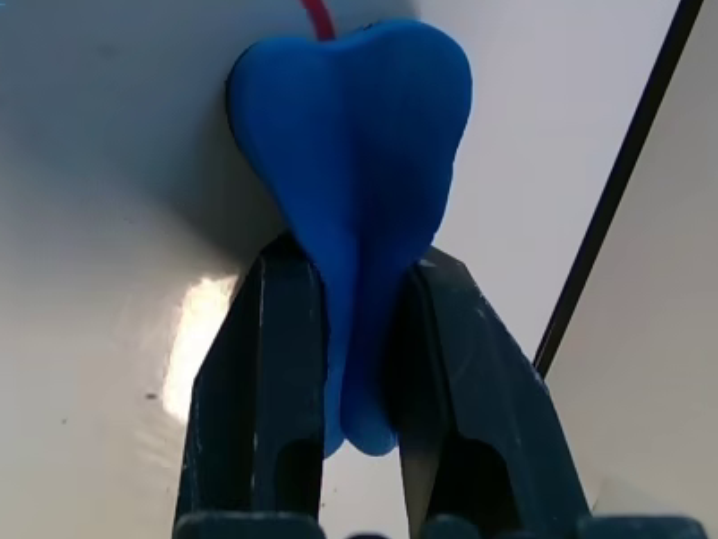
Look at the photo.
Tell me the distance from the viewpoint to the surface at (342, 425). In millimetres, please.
121
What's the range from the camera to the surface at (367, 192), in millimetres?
107
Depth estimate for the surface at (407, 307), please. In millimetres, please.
109
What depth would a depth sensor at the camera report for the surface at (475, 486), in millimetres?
87
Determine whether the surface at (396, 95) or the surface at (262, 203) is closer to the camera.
surface at (396, 95)
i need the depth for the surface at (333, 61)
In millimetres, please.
100
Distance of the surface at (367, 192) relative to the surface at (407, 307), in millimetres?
18
